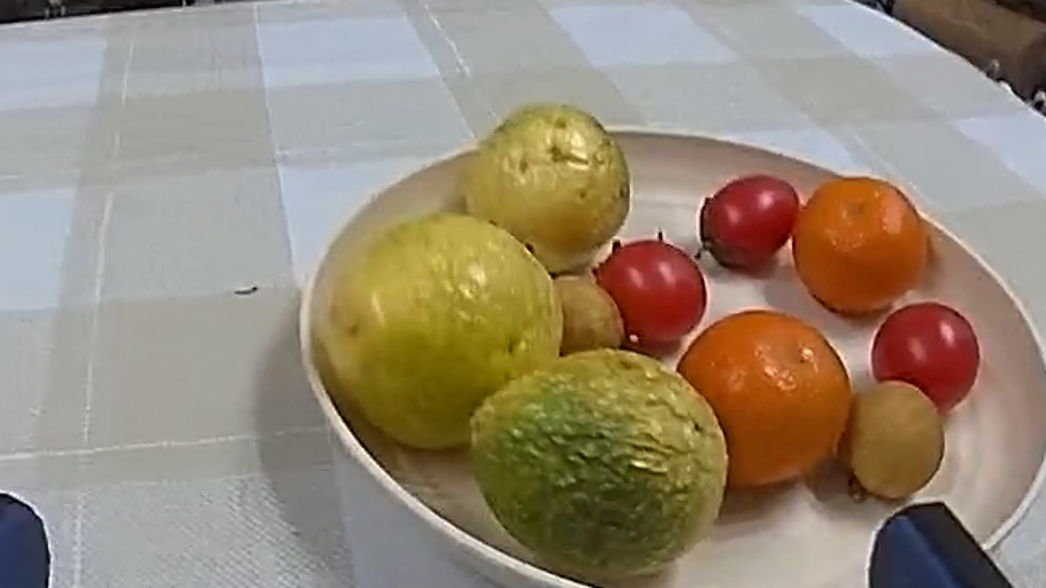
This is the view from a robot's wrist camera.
In a selfie-style mirrored version of this photo, is the small brown fruit at column 897, row 439 on the right side?
no

From the camera's view, which side of the bumpy green-yellow fruit at column 600, row 463 should you push, left or right, to slide it away from the orange at column 765, row 399?
right

Copying the photo's arrangement of the small brown fruit at column 897, row 439 and the bumpy green-yellow fruit at column 600, row 463 onto a shelf, which side would the bumpy green-yellow fruit at column 600, row 463 occupy, left or right?
left

